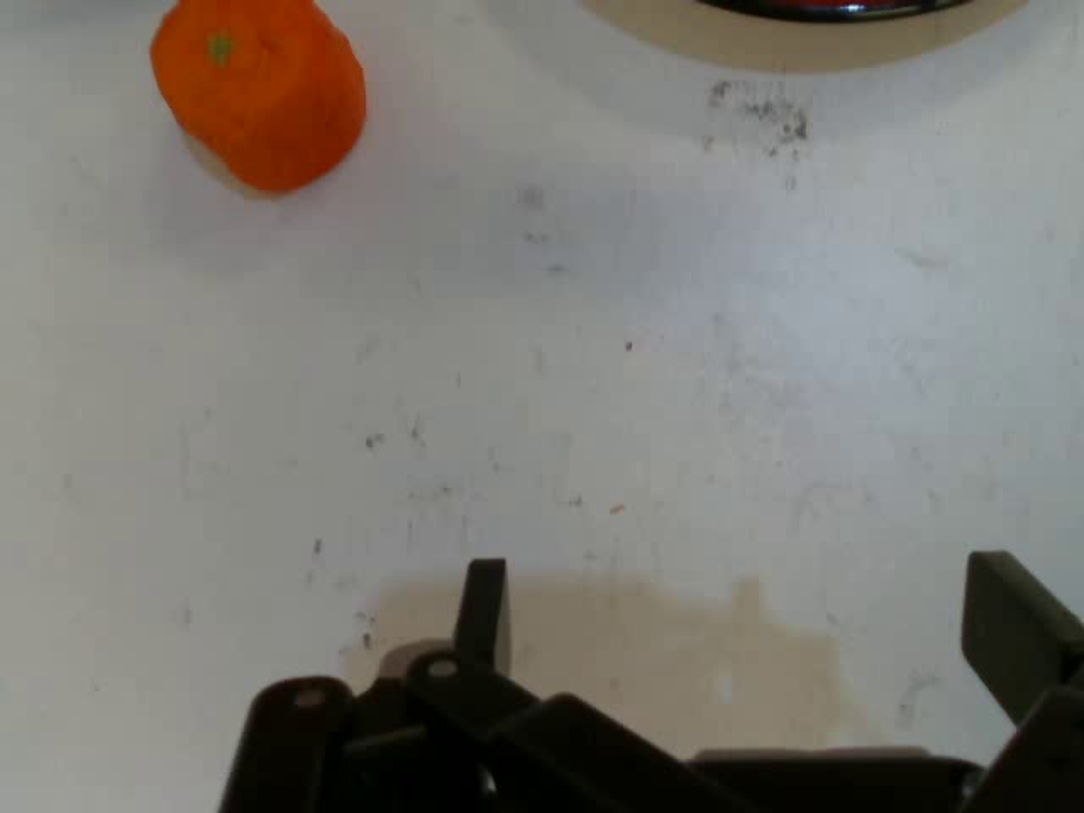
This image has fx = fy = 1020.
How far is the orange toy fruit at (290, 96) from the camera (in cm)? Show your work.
Physical size ≈ 6.5 cm
Endpoints: (161, 96), (365, 96)
Size in the image = 365 − 161 = 204 px
Depth = focal length × physical size ÷ size in the image = 1020 × 6.5 ÷ 204 = 32.5 cm
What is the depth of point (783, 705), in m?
0.34
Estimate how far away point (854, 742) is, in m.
0.34
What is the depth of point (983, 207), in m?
0.34
